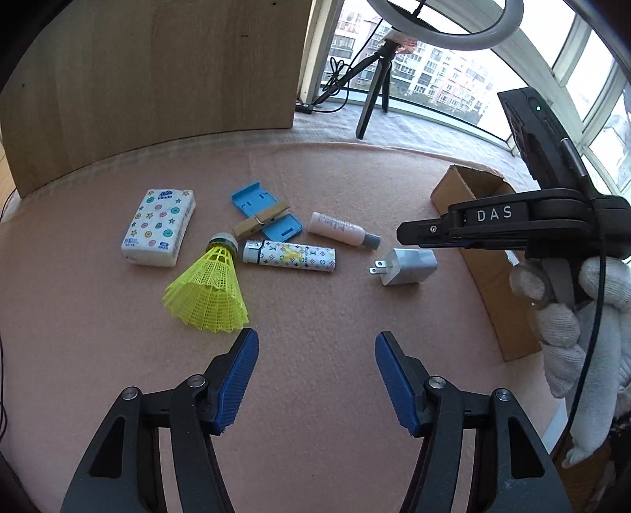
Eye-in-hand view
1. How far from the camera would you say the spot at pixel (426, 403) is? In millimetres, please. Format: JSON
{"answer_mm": 66}
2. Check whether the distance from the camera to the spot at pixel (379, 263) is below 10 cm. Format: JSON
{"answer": false}
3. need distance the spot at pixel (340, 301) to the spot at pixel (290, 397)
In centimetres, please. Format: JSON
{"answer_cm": 9.1}
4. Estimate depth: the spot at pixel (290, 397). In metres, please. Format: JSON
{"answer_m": 0.162}
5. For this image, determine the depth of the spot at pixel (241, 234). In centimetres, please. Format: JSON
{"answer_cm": 20.6}
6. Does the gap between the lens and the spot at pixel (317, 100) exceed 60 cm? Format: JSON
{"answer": false}
